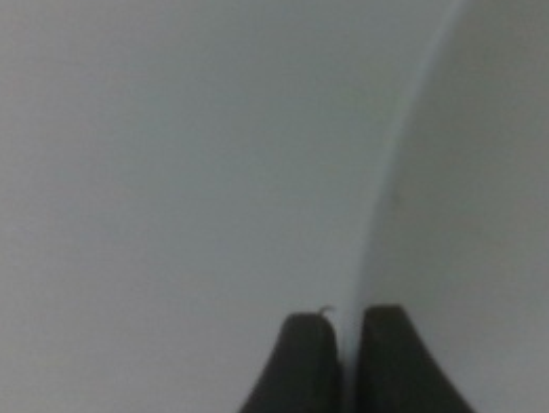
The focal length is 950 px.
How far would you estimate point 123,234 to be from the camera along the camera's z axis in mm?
238

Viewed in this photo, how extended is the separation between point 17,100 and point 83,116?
1.6 cm

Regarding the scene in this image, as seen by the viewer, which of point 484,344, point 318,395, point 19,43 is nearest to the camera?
point 318,395

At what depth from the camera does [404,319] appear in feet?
0.373

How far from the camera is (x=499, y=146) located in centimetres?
14.1

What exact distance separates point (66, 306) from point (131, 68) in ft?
0.198

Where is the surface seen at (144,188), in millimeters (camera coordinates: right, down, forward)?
(-32, -5, 239)

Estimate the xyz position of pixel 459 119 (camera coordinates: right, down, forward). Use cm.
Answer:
(2.8, -1.3, 14.1)

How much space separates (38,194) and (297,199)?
0.211ft

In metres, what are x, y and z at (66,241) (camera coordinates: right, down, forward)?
(-0.050, 0.008, 0.235)

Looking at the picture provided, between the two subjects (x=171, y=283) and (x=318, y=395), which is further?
(x=171, y=283)

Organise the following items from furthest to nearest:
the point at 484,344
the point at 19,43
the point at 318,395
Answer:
the point at 19,43 → the point at 484,344 → the point at 318,395

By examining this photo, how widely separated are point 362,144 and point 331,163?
10 mm

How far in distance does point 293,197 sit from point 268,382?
15.1 centimetres

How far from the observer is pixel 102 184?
23.7 centimetres

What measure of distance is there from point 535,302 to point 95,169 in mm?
127

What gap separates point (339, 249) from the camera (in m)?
0.249

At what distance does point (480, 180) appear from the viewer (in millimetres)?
142

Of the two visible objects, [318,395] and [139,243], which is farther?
[139,243]

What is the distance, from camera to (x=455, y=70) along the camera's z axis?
0.140 metres

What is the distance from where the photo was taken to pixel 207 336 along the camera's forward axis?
0.241 m

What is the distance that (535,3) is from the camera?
139 millimetres

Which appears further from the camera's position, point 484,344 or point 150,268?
point 150,268
